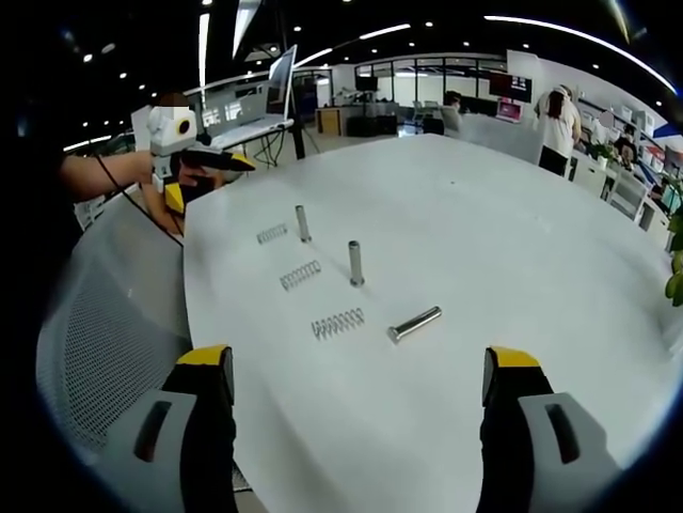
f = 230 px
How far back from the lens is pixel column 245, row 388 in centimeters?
16.8 centimeters.
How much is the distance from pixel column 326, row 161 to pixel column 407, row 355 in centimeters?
65.2 centimeters.
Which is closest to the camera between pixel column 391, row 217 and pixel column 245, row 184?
Pixel column 391, row 217.
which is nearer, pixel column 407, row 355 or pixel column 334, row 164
Pixel column 407, row 355.
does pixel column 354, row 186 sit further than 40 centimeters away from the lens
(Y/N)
Y.
